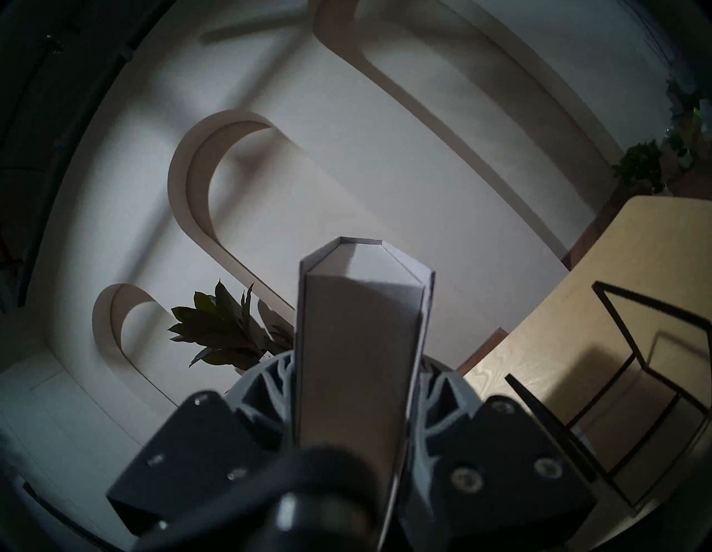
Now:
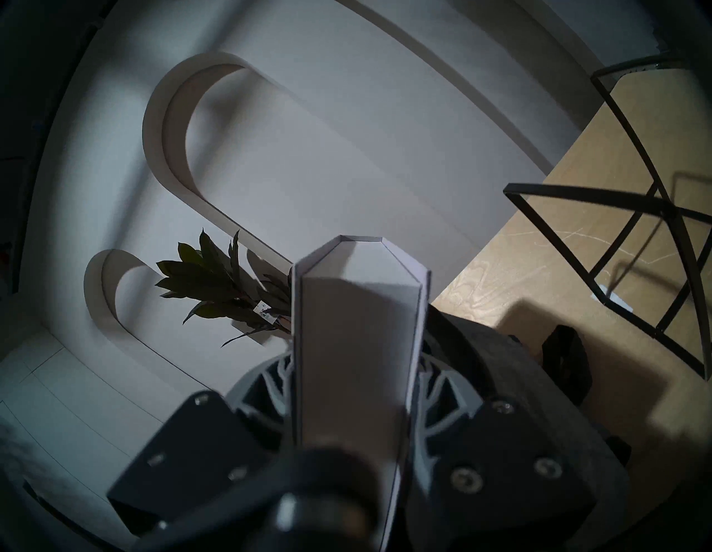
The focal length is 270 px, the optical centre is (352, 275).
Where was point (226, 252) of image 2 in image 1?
[239, 301]
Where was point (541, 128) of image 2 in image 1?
[546, 200]
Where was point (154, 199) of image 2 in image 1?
[174, 242]
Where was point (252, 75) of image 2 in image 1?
[277, 135]
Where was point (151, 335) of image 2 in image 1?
[154, 371]
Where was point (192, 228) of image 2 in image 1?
[209, 277]
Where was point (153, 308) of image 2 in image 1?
[159, 346]
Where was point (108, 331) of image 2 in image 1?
[111, 360]
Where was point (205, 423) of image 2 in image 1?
on the gripper
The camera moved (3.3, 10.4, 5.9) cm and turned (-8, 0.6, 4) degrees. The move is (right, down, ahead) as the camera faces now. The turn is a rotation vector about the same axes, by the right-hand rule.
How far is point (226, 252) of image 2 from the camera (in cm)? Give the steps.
Match in image 1: (239, 301)
Lens distortion: small
With the camera's turn undone = (239, 301) rotated by (8, -0.6, -4) degrees = (237, 271)
Disparity in y = 271 - 252 = 19 px
Pixels from centre = 271 - 275 = -4 px
Depth = (focal length * move down - pixels from centre * move ahead) / disparity = (270 * 10.4 - (-4) * 5.9) / 19 = (2808 - (-23.6)) / 19 = 2831.6 / 19 = 149.0 cm
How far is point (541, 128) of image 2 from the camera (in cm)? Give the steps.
Match in image 1: (546, 200)
Lens distortion: too large to triangulate
Estimated depth ≈ 137.2 cm
